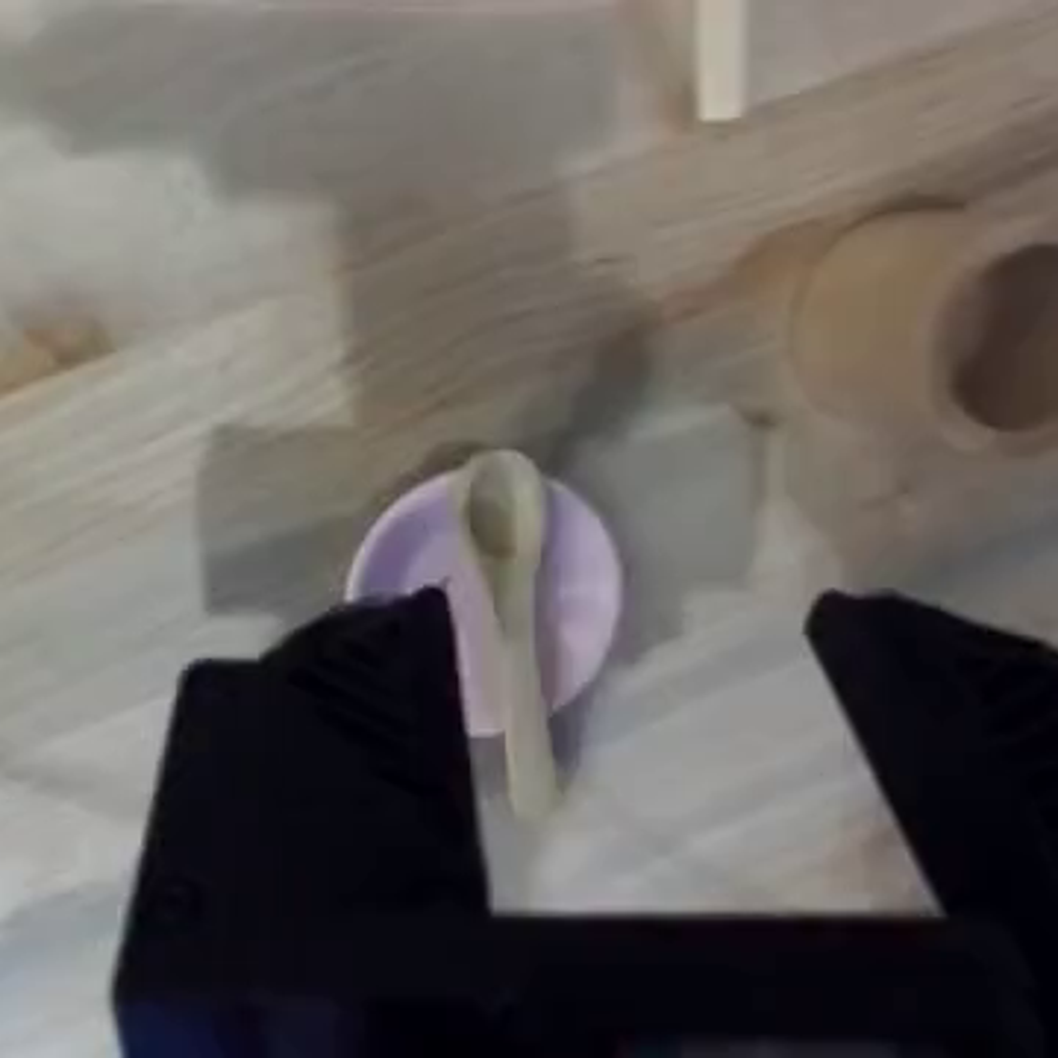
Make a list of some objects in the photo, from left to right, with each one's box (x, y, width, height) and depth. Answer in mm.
pink plate: [347, 473, 276, 265]; 292 mm
beige spoon: [453, 450, 105, 370]; 283 mm

